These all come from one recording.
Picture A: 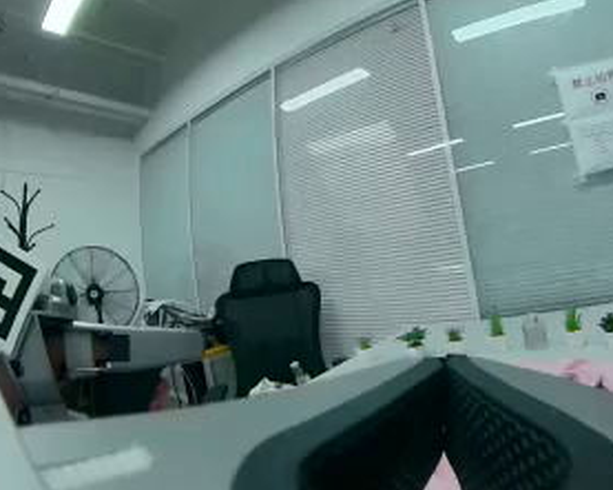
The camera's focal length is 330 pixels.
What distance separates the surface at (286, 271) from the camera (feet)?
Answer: It's roughly 5.9 ft from the lens.
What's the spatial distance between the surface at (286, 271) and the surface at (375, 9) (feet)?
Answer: Just about 4.8 ft.
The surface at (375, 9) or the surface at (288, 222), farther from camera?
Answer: I think the surface at (288, 222).
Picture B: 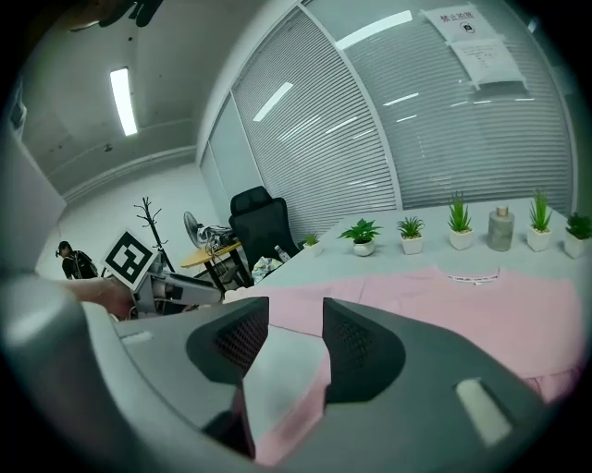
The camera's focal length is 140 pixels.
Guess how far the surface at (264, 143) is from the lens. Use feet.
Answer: Approximately 3.6 ft.
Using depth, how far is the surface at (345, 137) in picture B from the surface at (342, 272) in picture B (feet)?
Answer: Somewhere around 2.4 ft.
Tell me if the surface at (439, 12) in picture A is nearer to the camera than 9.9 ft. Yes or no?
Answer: Yes
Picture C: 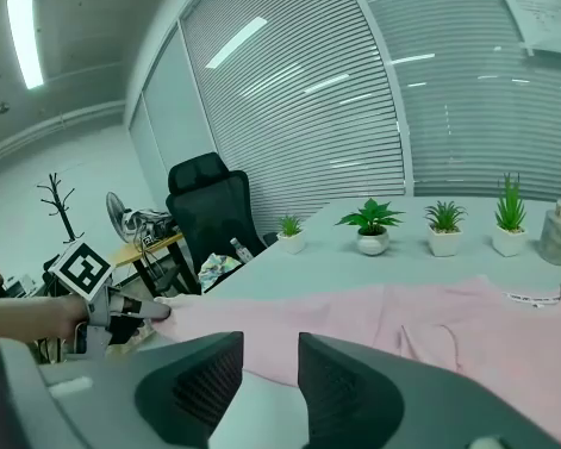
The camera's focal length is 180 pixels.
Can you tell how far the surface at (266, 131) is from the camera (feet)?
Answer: 3.0 ft from the camera.
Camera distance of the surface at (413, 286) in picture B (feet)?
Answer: It's 0.7 ft away.
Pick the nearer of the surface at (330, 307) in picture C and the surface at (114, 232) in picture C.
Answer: The surface at (330, 307) in picture C.
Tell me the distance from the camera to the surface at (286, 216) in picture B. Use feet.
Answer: Close to 3.9 ft.
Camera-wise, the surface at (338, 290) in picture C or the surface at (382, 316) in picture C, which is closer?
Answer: Going with the surface at (382, 316) in picture C.
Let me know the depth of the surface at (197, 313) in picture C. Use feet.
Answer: Maybe 0.9 ft.
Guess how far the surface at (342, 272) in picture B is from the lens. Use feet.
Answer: Around 1.1 ft.
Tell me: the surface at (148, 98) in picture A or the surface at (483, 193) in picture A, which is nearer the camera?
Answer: That would be the surface at (483, 193) in picture A.
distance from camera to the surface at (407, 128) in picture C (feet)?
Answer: Maybe 1.8 ft.
